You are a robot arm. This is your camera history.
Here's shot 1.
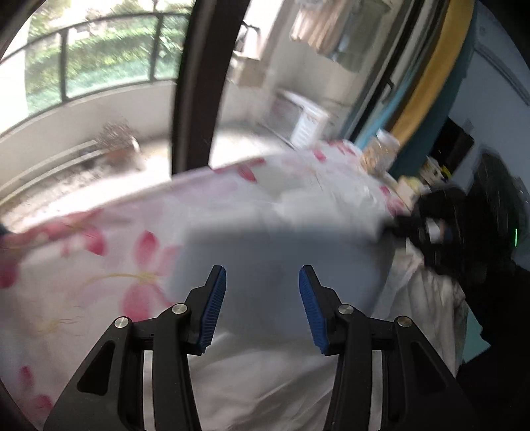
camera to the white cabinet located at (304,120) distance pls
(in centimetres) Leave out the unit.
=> 177.6
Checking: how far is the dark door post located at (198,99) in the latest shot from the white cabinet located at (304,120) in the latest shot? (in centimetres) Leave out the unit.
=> 174.3
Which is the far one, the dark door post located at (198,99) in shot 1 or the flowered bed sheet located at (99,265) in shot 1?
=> dark door post
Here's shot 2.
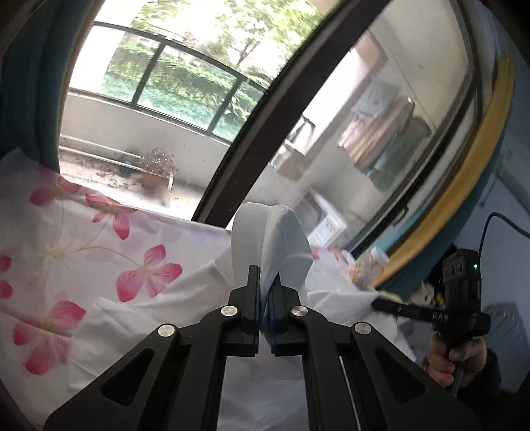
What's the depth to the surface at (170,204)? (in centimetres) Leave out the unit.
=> 147.1
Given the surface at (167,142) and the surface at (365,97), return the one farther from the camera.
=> surface at (167,142)
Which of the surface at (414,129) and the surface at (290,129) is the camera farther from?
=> surface at (414,129)
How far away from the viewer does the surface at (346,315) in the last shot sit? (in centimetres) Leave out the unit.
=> 22.3
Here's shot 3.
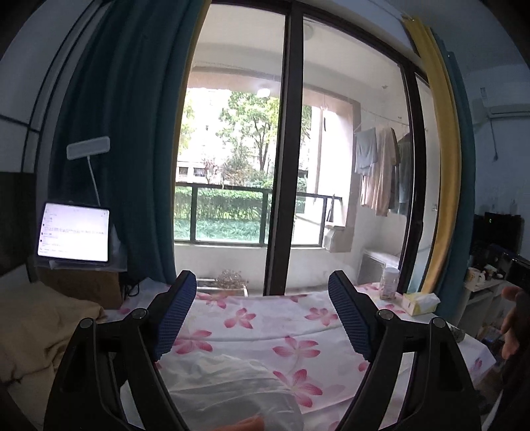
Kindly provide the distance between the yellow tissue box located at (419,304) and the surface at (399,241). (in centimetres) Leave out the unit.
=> 191.0
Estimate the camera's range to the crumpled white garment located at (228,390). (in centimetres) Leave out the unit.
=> 19.9
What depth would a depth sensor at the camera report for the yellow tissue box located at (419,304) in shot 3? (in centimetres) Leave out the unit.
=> 46.6
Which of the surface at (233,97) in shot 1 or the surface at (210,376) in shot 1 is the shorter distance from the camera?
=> surface at (210,376) in shot 1
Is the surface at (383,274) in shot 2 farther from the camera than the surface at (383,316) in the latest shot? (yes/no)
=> yes
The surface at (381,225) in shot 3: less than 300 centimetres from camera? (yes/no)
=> yes
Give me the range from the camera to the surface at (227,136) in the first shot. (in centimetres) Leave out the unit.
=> 182.4
